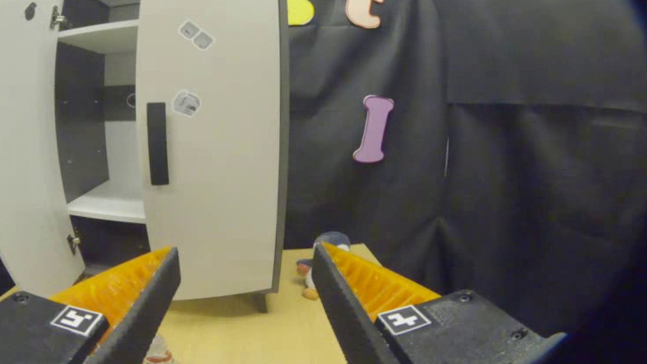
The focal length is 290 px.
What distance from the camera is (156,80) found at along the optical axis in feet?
1.154

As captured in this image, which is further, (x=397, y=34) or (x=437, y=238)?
(x=437, y=238)

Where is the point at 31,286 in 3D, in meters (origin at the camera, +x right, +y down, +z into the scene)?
(-0.481, 0.261, 0.257)

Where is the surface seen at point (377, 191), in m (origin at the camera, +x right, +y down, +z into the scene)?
(0.241, 0.050, 1.217)

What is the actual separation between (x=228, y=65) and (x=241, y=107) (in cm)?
8.5

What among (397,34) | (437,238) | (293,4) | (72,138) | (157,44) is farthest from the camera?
(437,238)

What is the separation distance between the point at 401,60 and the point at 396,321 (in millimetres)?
1197

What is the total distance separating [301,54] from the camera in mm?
967

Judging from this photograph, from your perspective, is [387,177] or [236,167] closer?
[236,167]

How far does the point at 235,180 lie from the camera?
0.481 meters

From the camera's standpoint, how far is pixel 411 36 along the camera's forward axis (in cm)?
103.0

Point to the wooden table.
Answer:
[249,361]

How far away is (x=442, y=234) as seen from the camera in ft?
4.239

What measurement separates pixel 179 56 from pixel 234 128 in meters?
0.168

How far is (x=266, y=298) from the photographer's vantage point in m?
0.813

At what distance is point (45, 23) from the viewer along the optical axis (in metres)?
0.230

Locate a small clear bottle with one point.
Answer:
(157,348)

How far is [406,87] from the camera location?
3.599 feet

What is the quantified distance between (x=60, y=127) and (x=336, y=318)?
2.084ft
